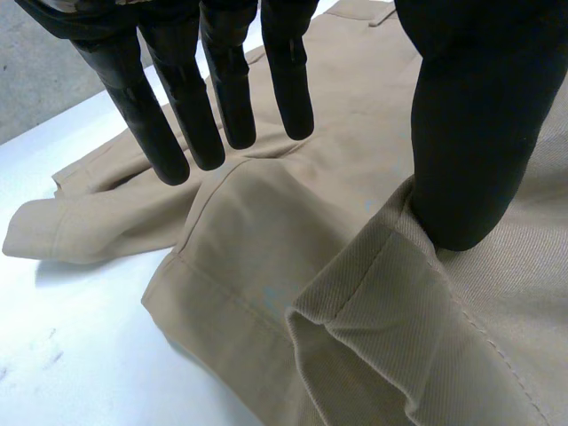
How far is the surface at (296, 198) beyond the surface at (262, 380) as seen from the camera, in mm? Leave out the unit.
38
From the camera's point of view, how much farther is the surface at (127, 296) than the surface at (183, 308), in mm? Leave out the unit.
40
Is it the case that the surface at (124, 228) is closer to the camera than the surface at (294, 219)? Reply YES or NO.
NO
What's the depth to the surface at (259, 318), in mm? Leave out the unit.
172
How far from the surface at (127, 296) is the surface at (262, 380), in mm? Leave out the unit.
121
Calculate the distance from the surface at (296, 198) to the surface at (183, 308). Give it in mm. Leave out the unit.
87
